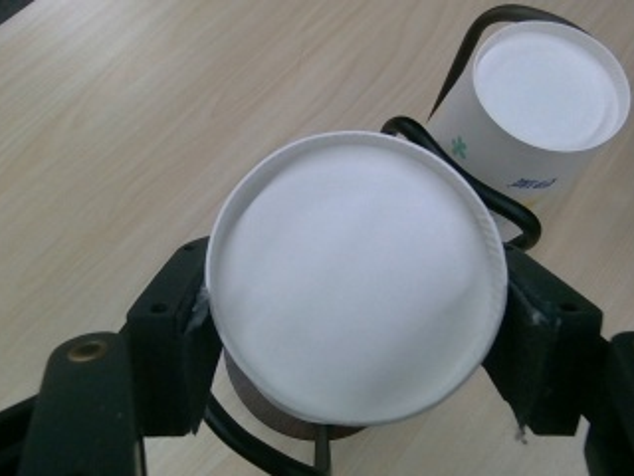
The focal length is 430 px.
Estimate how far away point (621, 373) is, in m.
0.061
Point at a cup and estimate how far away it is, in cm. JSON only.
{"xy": [529, 114], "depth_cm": 14.2}
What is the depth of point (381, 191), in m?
0.084
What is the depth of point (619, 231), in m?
0.278
